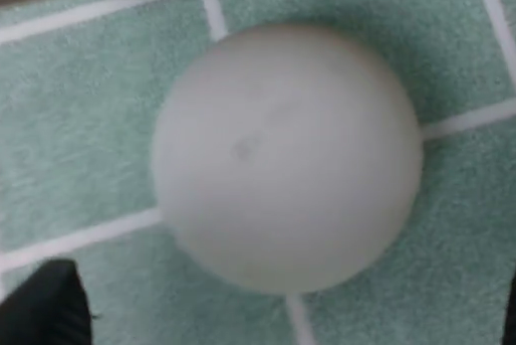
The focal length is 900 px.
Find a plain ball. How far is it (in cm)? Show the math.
Position in the image: (288, 144)
Edge pixels: (152, 159), (422, 159)
Size in pixels = 422 - 152 = 270 px
Real size ~ 3.8 cm
Depth = focal length * real size / size in pixels = 900 * 3.8 / 270 = 12.7 cm
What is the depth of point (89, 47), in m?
0.16
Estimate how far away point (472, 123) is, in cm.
15.3
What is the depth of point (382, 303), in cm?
14.6
